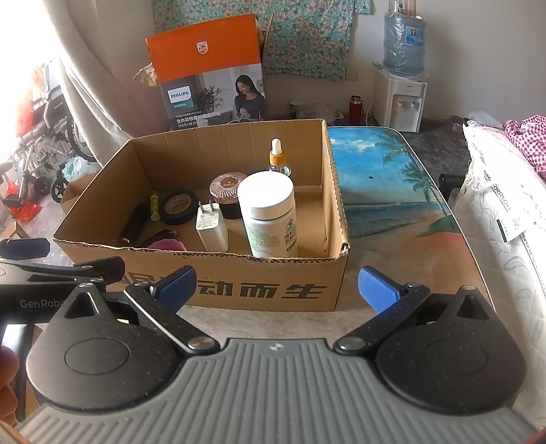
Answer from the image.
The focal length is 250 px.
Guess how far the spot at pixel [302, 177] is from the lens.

15.9 in

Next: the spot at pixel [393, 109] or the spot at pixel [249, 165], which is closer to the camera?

the spot at pixel [249, 165]

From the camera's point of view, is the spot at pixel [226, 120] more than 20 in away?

yes

